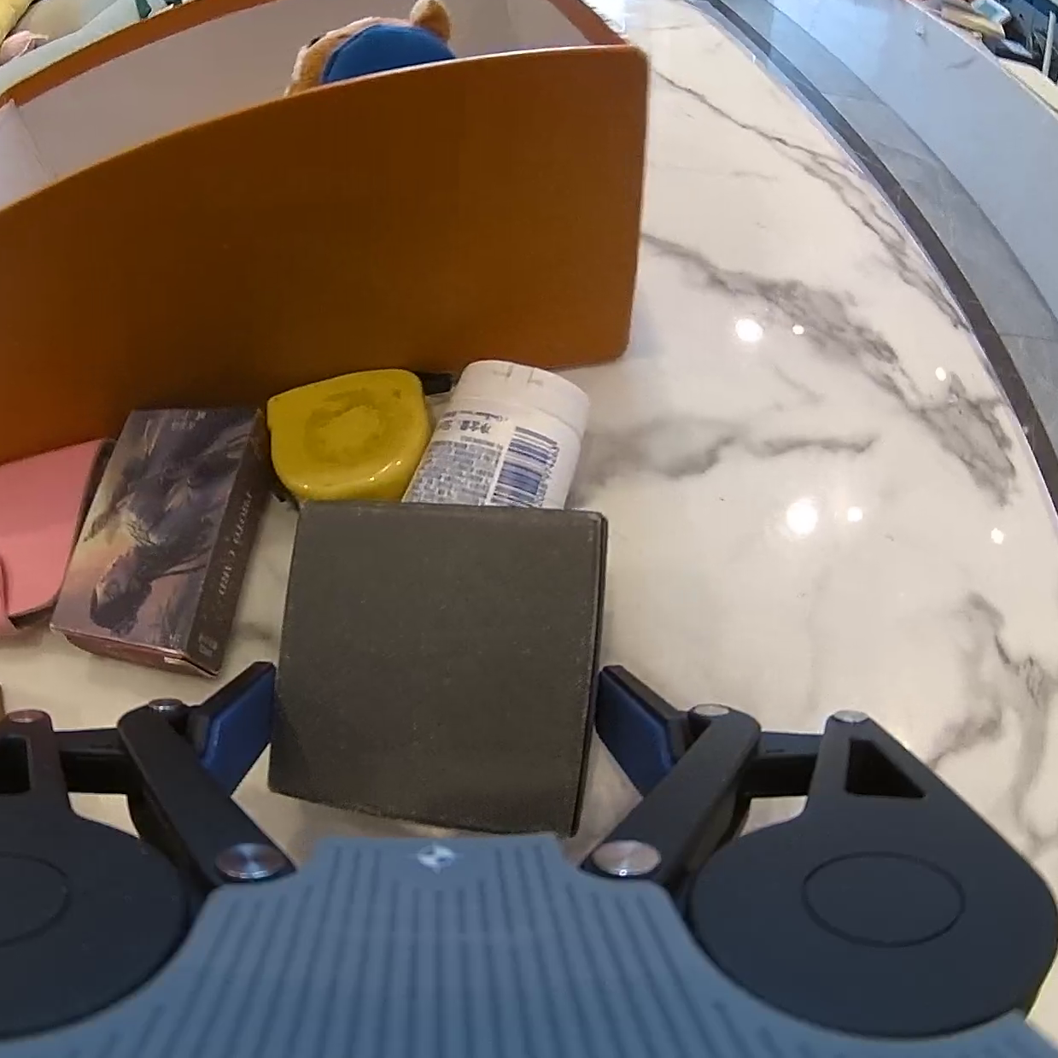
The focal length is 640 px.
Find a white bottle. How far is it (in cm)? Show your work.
Location: (503, 444)
Endpoints: (435, 427), (580, 457)
Size in the image = √((580 − 435)² + (457 − 427)²) = 148 px
Physical size ≈ 4.5 cm
Depth = focal length × physical size ÷ size in the image = 640 × 4.5 ÷ 148 = 19.5 cm
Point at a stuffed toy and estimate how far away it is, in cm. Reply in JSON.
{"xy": [383, 55], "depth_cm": 16.6}
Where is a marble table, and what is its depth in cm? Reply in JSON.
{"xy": [836, 427], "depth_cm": 19.8}
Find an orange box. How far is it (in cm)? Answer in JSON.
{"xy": [298, 230], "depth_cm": 16.1}
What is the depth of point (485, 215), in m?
0.161
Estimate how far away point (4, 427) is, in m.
0.214
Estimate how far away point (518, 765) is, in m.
0.107
